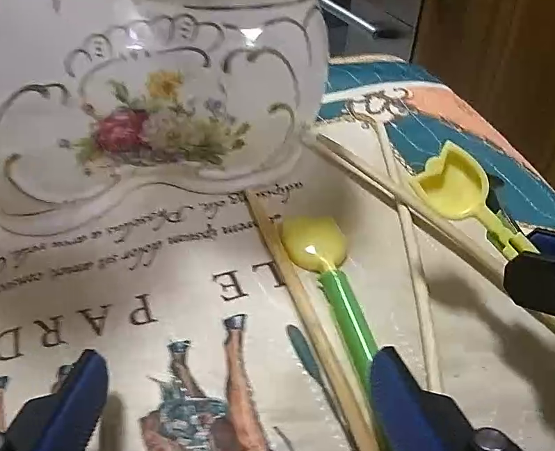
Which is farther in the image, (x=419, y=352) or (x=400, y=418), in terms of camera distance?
(x=419, y=352)

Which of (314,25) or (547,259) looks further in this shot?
(314,25)

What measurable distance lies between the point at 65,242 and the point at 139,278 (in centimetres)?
3.9

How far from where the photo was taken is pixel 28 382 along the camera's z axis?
11.7 cm

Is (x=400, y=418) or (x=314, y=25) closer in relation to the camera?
(x=400, y=418)

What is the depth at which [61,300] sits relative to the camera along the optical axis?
0.141 metres

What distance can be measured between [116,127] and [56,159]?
0.080 ft

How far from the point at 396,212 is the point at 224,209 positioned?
0.249 feet

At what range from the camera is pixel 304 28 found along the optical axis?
0.475 ft

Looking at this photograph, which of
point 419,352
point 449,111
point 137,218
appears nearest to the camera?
point 419,352

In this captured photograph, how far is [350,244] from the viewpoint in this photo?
0.172 metres

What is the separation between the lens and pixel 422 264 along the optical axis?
167 mm

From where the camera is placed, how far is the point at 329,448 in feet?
0.372

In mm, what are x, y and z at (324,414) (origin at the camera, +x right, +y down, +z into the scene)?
(15, 57, 122)

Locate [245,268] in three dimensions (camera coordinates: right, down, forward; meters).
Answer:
(-0.012, 0.016, 0.159)

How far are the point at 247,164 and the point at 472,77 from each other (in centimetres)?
49.8

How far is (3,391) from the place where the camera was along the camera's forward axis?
4.44 inches

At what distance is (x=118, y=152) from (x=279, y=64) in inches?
2.67

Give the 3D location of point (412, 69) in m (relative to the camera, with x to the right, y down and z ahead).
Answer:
(0.101, -0.115, 0.293)

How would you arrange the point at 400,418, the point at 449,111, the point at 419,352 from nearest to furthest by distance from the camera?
1. the point at 400,418
2. the point at 419,352
3. the point at 449,111

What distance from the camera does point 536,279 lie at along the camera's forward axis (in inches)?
4.54

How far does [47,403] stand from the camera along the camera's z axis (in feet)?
0.258

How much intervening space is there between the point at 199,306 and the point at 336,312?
0.048 m
